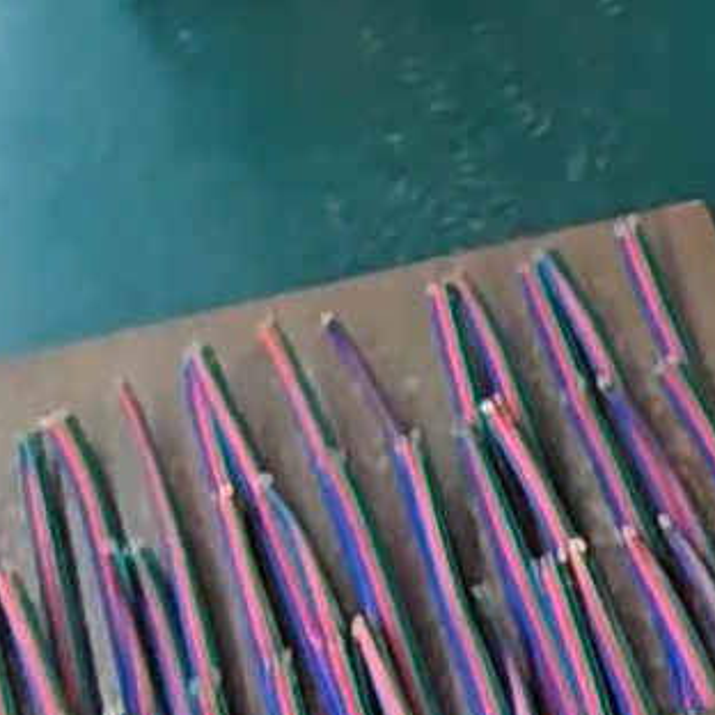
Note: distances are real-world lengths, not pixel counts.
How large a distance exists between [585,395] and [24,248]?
0.513 ft

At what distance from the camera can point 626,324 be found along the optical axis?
34.0 centimetres

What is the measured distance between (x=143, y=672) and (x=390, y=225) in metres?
0.137

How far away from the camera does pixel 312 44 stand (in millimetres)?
436

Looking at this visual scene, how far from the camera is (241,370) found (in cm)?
34.9

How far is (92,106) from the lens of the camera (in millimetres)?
429

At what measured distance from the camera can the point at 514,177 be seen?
41.0 centimetres

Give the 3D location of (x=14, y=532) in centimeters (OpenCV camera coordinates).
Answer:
(-6.8, 3.4, 33.4)

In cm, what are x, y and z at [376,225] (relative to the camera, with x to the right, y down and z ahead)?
(0.5, -3.3, 40.6)

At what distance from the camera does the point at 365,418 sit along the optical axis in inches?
13.33

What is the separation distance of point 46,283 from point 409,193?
0.092 m

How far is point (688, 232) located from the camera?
1.159 ft

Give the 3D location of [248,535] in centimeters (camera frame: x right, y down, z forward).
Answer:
(-2.0, 3.3, 31.4)

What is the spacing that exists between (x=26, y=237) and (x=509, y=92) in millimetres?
129

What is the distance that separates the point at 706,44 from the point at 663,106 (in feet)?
0.077

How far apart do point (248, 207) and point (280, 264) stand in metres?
0.019

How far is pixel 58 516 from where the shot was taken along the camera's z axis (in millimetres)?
334

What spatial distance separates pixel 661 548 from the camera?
30.6cm
